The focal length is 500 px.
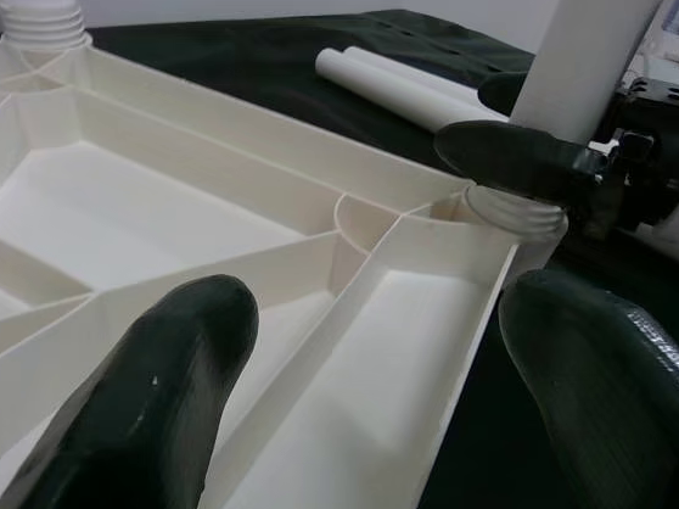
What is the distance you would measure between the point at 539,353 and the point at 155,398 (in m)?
0.062

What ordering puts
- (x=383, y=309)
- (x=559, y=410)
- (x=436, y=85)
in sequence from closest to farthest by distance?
1. (x=559, y=410)
2. (x=383, y=309)
3. (x=436, y=85)

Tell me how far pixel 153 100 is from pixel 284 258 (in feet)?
0.536

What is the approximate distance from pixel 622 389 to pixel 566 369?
0.039 ft

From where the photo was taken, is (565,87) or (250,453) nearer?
(250,453)

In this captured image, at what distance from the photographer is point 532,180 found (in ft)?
0.721

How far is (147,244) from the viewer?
23.3cm

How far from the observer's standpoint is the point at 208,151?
266mm

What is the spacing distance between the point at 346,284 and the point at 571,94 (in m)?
0.128

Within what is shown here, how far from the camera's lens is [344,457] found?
0.507 ft

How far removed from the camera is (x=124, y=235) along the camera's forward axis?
0.235 m

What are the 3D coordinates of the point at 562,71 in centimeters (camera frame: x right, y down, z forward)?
(9.6, -7.9, 21.4)

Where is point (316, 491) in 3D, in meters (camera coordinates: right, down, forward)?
(-0.007, 0.070, 0.145)

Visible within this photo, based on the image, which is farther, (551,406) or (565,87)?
(565,87)

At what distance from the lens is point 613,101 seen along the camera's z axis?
0.715ft

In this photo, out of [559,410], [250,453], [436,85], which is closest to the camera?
[559,410]

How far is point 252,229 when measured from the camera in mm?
250

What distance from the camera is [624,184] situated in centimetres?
21.1

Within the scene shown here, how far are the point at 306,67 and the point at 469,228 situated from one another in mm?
318

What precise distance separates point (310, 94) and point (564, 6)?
0.258m

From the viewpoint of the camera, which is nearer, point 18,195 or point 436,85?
point 18,195

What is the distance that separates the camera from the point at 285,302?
209 millimetres

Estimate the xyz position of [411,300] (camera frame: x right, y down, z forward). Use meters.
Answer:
(0.032, 0.020, 0.220)
